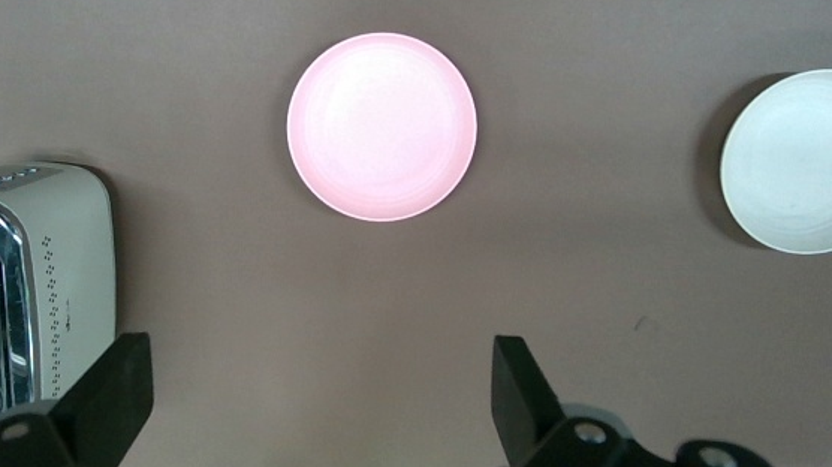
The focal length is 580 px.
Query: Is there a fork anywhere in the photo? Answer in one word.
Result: No
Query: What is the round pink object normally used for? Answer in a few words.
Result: Serving or holding food
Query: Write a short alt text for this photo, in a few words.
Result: Overhead view of tableware beneath a robot gripper
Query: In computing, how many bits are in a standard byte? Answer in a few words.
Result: Eight bits
Query: Would the pink plate at x=383, y=129 make it through a 5.1 inches-wide passage?
Result: No.
Query: The object at x=781, y=163 from the pink plate at x=383, y=129, distance? Give it in inches. Digits only.
Result: 16.7
